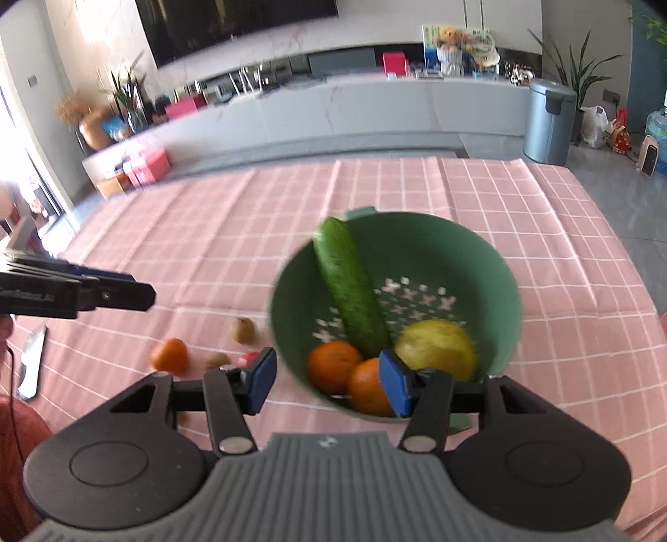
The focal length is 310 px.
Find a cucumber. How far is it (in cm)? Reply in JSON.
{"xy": [344, 272], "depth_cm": 25.1}
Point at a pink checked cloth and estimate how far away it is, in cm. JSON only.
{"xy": [211, 242], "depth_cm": 44.9}
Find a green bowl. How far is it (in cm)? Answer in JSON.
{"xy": [429, 268], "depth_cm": 30.3}
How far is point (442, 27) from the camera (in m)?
1.188
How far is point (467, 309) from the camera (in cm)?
27.8
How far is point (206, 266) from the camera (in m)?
0.414
